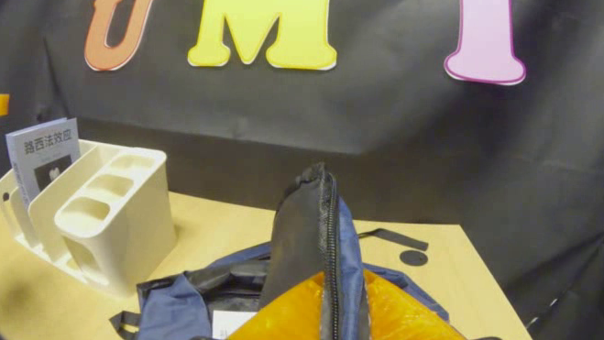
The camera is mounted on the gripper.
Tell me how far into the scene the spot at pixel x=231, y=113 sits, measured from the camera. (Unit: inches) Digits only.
24.9
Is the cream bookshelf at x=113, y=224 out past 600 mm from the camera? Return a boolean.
false
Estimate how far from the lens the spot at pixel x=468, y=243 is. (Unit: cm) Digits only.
55.3
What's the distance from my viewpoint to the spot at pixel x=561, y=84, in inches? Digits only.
16.2
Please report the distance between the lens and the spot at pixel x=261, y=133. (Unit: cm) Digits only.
62.5
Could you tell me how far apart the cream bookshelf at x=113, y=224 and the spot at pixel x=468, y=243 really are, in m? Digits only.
0.645
